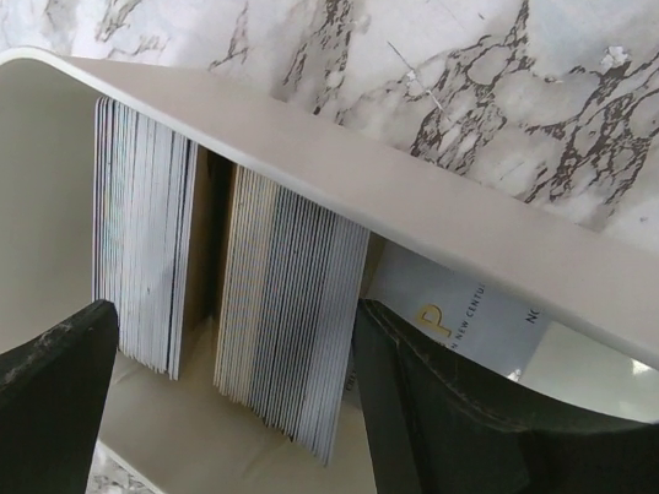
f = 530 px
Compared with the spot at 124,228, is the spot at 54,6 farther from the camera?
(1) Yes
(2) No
1
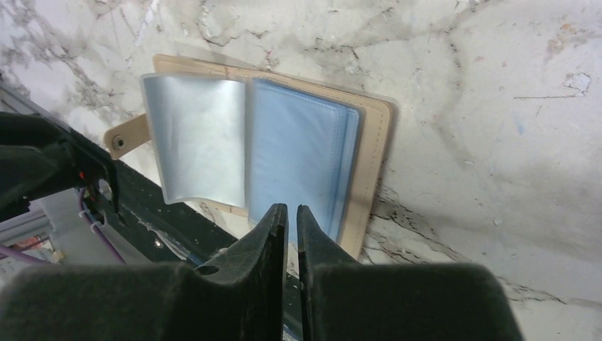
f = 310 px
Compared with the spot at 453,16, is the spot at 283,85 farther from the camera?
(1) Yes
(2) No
1
